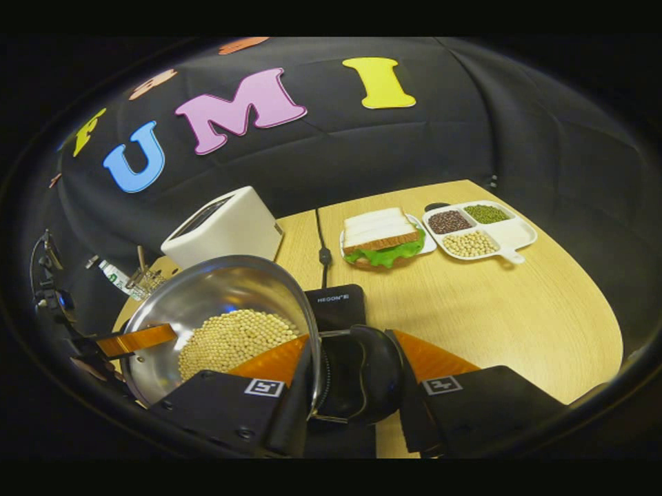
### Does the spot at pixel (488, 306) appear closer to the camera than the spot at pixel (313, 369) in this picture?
no

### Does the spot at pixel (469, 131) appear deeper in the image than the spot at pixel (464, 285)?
yes

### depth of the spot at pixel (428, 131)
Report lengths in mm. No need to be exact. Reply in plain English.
The camera sees the spot at pixel (428, 131) at a depth of 454 mm.

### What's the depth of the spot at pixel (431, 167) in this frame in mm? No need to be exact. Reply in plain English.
The estimated depth of the spot at pixel (431, 167) from the camera is 543 mm.

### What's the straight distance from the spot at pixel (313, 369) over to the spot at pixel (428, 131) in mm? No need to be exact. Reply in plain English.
The segment joining the spot at pixel (313, 369) and the spot at pixel (428, 131) has a length of 655 mm.

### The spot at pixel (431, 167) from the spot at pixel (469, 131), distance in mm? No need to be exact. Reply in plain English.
The distance from the spot at pixel (431, 167) to the spot at pixel (469, 131) is 225 mm.

